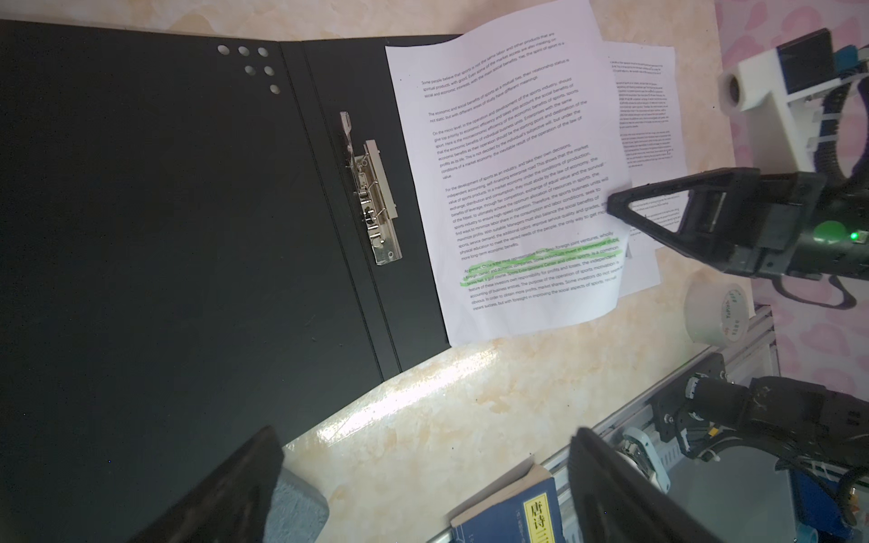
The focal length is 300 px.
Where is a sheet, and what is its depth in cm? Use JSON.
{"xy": [508, 95], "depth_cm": 29.9}
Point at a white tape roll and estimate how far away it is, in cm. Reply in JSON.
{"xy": [716, 304], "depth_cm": 48.2}
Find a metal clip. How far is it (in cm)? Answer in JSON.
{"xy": [366, 166], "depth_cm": 29.6}
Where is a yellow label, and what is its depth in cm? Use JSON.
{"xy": [538, 517], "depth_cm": 34.9}
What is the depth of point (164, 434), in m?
0.230
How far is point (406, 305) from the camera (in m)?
0.312
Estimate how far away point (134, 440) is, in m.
0.223
